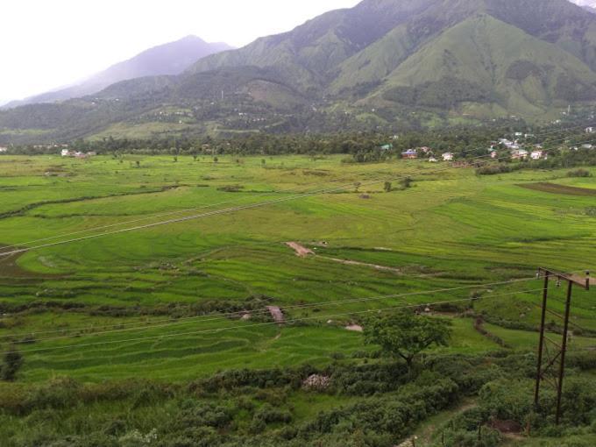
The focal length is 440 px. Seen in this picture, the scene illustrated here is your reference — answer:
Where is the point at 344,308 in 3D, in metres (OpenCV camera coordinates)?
(4.59, 8.29, 43.12)

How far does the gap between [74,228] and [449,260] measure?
5597 centimetres

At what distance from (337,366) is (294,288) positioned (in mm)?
16959

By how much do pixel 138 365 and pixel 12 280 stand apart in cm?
2628

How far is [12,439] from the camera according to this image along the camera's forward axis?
23156 mm

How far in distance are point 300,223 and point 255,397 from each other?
157 ft

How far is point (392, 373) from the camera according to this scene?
29.1 meters

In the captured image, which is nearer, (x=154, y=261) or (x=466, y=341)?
(x=466, y=341)

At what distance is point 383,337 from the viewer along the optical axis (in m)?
28.4

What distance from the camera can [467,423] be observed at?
2209cm

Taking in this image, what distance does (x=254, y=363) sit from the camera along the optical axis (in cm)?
3334

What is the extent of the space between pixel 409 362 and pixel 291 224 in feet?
152

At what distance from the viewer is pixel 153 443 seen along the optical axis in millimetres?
22250

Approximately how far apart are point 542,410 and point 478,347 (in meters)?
11.5

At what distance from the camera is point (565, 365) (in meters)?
28.4

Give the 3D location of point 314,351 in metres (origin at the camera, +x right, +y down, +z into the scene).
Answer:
(1.28, 10.13, 34.72)

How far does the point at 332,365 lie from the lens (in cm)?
3116

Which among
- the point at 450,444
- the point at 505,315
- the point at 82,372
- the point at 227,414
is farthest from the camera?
the point at 505,315

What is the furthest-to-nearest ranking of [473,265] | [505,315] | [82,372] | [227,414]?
[473,265] → [505,315] → [82,372] → [227,414]

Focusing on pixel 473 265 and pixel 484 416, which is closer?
pixel 484 416

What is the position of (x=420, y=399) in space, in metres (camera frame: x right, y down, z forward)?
(7.01, 10.07, 25.22)

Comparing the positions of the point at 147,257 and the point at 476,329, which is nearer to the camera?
the point at 476,329

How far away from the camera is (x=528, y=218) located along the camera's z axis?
7250 cm
